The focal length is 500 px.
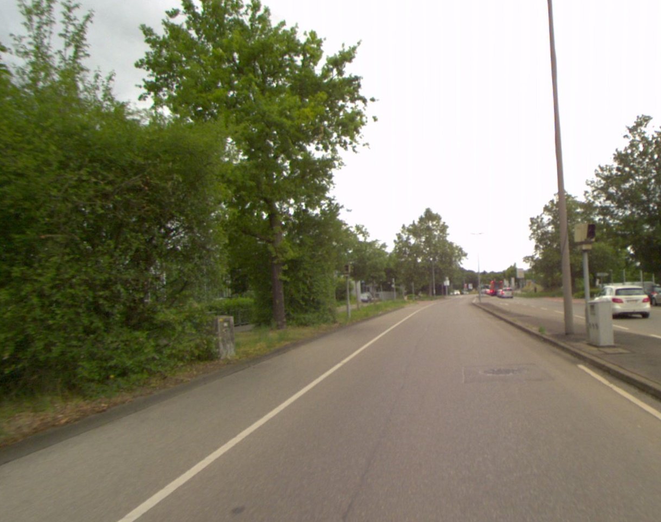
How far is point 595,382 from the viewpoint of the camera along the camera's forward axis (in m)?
7.77

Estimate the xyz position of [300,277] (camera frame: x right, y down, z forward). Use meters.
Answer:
(-0.90, 0.69, 20.37)

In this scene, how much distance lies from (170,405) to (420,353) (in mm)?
6307

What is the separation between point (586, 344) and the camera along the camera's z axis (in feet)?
39.3

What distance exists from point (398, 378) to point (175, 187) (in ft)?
16.4

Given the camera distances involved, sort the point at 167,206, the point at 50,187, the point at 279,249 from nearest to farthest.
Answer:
the point at 50,187, the point at 167,206, the point at 279,249

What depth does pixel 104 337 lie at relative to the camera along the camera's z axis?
867 cm

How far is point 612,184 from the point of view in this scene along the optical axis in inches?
1518

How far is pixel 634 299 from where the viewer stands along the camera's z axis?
18521 millimetres

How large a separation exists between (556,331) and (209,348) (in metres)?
11.3

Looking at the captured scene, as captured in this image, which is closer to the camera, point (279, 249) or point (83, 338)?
point (83, 338)

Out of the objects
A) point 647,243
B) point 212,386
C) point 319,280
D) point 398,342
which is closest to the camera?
point 212,386

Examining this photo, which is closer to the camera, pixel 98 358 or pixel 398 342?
pixel 98 358

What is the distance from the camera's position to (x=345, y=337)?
1850 centimetres

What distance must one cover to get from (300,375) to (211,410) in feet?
9.38

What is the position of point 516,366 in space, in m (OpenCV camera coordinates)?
(4.07, 2.30, 10.06)

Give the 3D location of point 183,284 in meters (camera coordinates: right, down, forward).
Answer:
(-2.81, 0.51, 11.15)

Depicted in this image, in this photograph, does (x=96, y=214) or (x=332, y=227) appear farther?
(x=332, y=227)

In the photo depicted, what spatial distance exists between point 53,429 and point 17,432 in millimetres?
372

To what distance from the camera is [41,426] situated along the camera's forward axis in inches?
276

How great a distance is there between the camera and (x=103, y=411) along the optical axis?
7.50m

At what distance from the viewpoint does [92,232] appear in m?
8.20

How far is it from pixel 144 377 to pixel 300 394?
234cm
